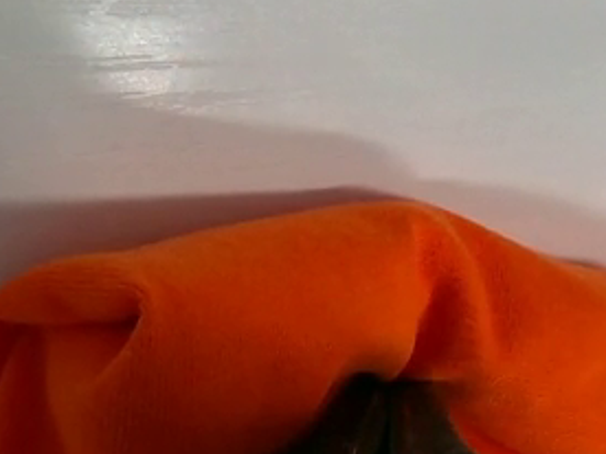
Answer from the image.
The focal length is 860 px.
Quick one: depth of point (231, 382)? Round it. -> 11 centimetres
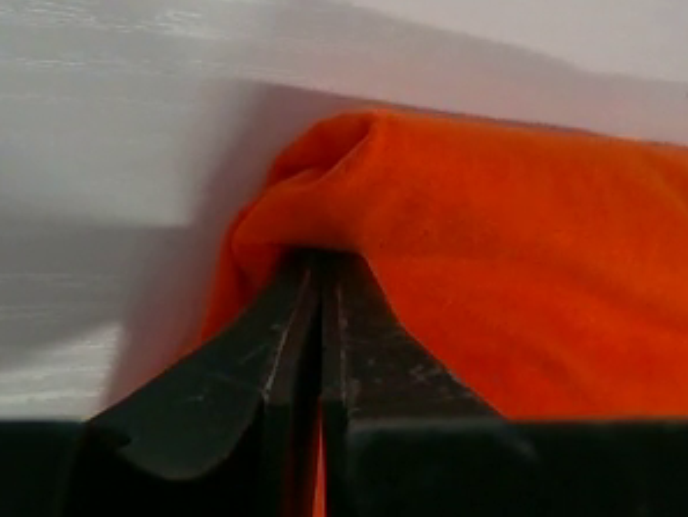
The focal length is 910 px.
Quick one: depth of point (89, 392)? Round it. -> 14 centimetres
